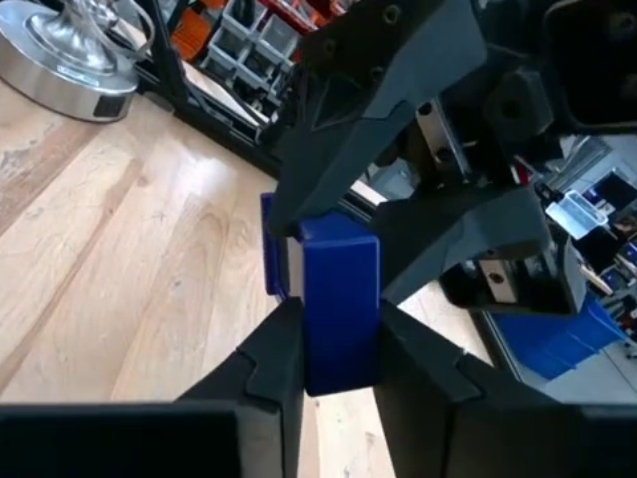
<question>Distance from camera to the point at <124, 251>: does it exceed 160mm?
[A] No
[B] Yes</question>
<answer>[B]</answer>
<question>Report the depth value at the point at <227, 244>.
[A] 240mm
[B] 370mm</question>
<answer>[B]</answer>
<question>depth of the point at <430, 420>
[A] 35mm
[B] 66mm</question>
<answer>[B]</answer>
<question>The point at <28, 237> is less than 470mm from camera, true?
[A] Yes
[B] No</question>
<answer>[A]</answer>
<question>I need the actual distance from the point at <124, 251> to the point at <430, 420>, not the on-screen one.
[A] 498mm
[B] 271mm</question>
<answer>[B]</answer>
